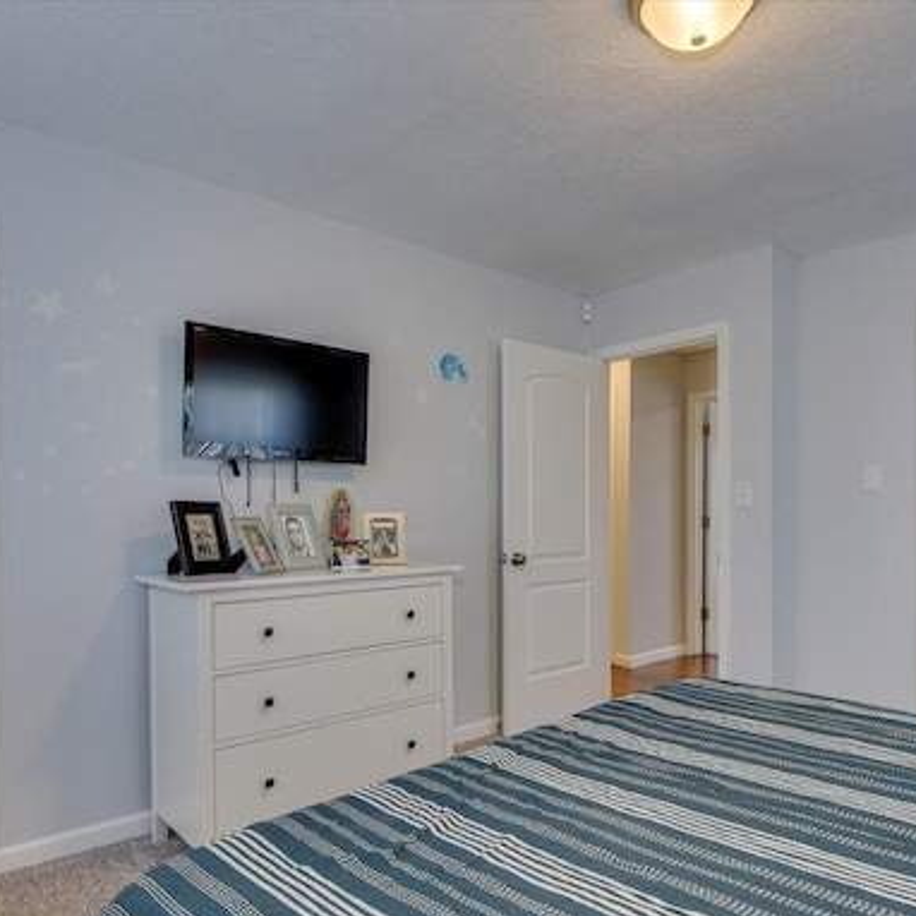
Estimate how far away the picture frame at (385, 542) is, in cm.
327.7
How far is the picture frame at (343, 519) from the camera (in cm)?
314.6
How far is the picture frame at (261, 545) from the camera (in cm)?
271.1
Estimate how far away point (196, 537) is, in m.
2.631
